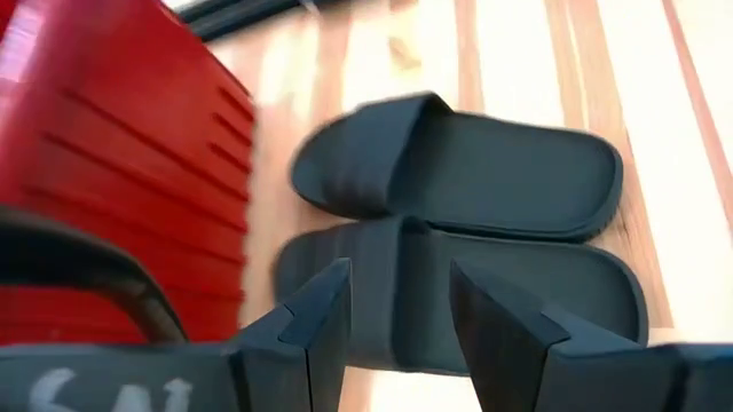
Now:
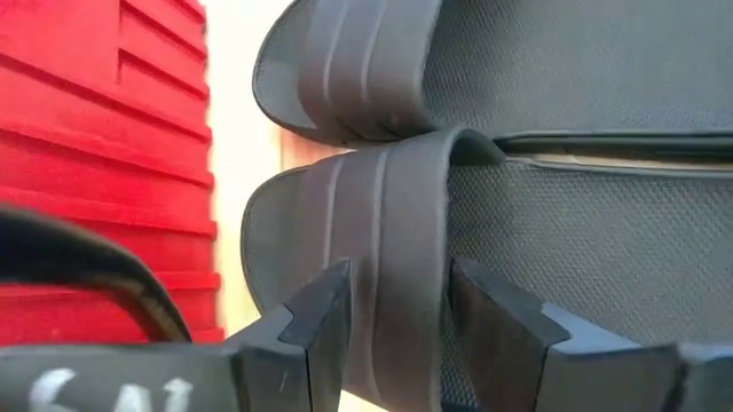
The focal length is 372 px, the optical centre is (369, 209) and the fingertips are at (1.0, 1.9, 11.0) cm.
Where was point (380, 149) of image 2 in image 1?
[363, 222]
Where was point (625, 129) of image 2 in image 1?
[494, 223]
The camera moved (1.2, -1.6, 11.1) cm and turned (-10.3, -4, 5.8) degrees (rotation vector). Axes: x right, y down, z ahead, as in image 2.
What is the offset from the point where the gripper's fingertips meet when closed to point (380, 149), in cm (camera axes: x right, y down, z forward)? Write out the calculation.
Match in image 1: (363, 222)
Lens distortion: small, but the parallax is too slight for a reliable depth
Estimated depth ≈ 12.3 cm
Right of the camera = (x − centre x) × depth ÷ focal length = (380 − 369) × 12.3 ÷ 372 = 0.4 cm
Down from the camera = (y − centre y) × depth ÷ focal length = (149 − 209) × 12.3 ÷ 372 = -2.0 cm
Offset = (right, down, depth) − fingertips = (0.4, -2.0, 12.3) − (1.0, 1.9, 11.0) = (-0.6, -3.9, 1.3) cm
Would the fingertips close on that exact spot? no
